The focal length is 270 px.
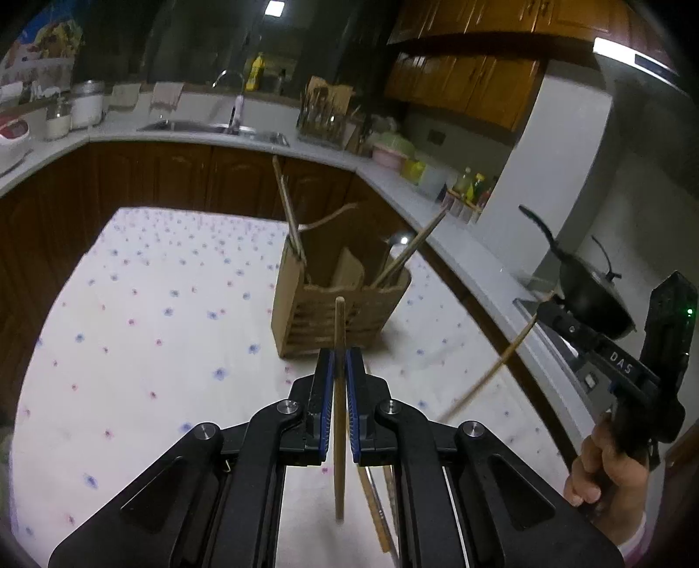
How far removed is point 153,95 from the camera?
1051mm

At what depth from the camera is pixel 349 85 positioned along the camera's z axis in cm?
153.2

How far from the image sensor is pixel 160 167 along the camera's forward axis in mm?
983

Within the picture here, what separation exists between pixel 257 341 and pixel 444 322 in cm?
36.0

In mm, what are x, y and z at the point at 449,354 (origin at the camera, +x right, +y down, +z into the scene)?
(199, 118, 435)

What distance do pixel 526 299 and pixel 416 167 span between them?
0.78m

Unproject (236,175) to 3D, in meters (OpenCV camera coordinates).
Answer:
(-0.475, -0.529, 1.144)

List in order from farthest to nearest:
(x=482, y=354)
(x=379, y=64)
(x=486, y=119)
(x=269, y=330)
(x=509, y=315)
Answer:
(x=379, y=64) > (x=486, y=119) > (x=509, y=315) > (x=482, y=354) > (x=269, y=330)

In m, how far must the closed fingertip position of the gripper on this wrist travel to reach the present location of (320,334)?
0.20

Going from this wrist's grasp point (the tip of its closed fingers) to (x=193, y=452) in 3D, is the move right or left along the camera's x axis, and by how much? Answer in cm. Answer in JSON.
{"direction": "left", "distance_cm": 3.7}

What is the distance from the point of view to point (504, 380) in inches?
16.33

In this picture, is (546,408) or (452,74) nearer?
(546,408)

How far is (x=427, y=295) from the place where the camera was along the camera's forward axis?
566mm

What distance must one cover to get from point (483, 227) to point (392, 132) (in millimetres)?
1076

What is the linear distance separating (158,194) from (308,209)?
0.79 metres

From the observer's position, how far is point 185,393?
0.24 metres

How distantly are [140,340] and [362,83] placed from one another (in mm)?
2047

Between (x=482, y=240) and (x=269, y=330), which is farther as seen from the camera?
(x=482, y=240)

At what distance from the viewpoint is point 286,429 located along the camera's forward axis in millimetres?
70

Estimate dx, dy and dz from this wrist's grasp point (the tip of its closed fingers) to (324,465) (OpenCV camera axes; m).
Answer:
(-0.012, 0.150, 0.105)

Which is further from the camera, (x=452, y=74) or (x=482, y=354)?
(x=452, y=74)

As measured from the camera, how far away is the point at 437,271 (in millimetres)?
739

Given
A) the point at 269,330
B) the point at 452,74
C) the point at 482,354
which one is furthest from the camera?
the point at 452,74

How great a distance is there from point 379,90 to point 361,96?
16.5 centimetres

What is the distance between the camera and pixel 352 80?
151.3cm

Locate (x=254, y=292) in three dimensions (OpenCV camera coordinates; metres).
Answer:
(-0.128, 0.008, 0.408)

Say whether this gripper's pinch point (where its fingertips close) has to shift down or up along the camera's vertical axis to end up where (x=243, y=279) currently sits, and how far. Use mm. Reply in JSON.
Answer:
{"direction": "up", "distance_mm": 47}
